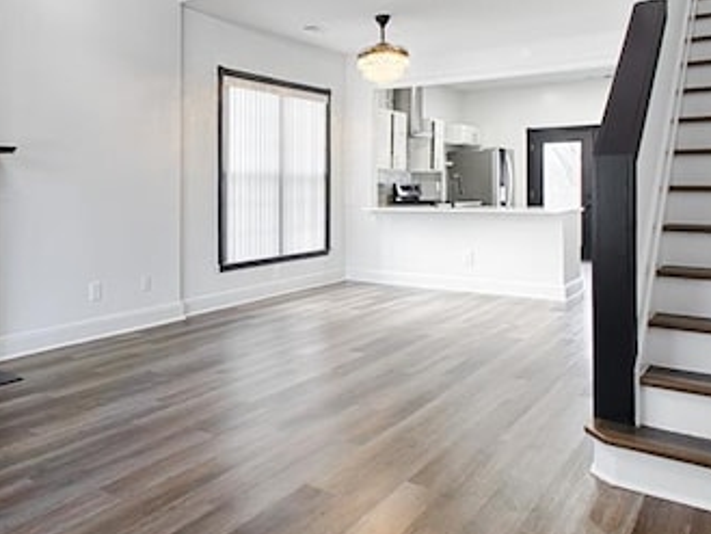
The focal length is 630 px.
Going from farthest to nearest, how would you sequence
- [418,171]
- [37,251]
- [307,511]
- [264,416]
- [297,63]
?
1. [418,171]
2. [297,63]
3. [37,251]
4. [264,416]
5. [307,511]

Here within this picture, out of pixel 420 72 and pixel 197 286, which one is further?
pixel 420 72

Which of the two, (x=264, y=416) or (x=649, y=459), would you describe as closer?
(x=649, y=459)

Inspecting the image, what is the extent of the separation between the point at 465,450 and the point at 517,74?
491cm

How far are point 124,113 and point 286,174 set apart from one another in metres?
2.31

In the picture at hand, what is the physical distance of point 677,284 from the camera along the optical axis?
3026 mm

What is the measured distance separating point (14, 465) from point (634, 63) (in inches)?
121

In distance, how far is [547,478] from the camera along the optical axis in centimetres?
267

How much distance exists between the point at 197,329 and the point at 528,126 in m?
6.98

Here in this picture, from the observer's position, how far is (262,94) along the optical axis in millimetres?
6192

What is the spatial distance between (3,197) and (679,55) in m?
4.29

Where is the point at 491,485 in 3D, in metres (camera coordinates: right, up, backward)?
(0.49, -0.81, -2.60)

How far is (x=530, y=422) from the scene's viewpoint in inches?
129

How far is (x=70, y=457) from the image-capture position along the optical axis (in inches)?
104

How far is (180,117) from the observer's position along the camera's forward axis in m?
5.19

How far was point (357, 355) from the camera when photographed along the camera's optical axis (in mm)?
4373

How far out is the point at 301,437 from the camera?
2959 mm

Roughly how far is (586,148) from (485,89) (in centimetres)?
175

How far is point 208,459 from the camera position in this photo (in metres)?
2.69

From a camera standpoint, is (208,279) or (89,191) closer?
(89,191)

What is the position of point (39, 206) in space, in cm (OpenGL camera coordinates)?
(-218, 41, -410)

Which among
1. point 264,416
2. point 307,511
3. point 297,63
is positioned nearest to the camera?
point 307,511

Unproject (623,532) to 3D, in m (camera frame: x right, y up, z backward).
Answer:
(0.85, -0.84, -2.30)
